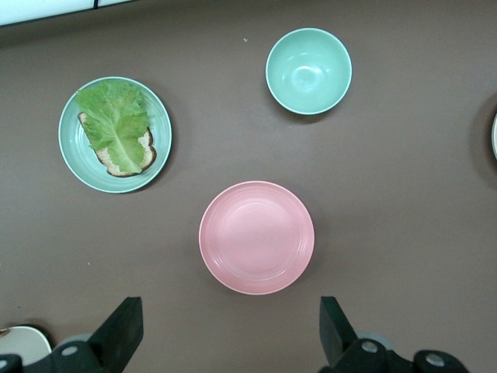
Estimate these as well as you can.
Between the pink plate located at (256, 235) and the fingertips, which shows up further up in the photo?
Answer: In the photo, the pink plate located at (256, 235) appears further up.
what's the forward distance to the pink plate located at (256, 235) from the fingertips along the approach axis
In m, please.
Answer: About 0.368 meters, forward only.
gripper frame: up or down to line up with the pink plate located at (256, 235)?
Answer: You'd move down.
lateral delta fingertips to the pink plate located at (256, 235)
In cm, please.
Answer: Close to 2.0 centimeters right.
